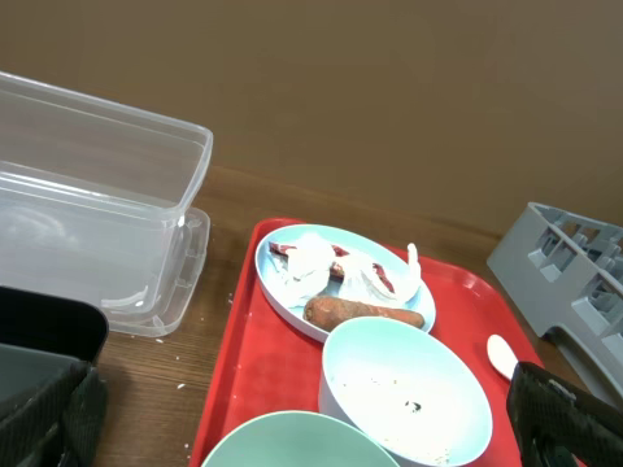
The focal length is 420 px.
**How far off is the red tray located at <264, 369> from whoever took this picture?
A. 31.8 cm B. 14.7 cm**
A

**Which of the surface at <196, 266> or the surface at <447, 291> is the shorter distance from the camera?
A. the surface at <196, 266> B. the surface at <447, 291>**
A

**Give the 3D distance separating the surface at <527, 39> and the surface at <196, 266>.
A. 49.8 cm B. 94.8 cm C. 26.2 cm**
A

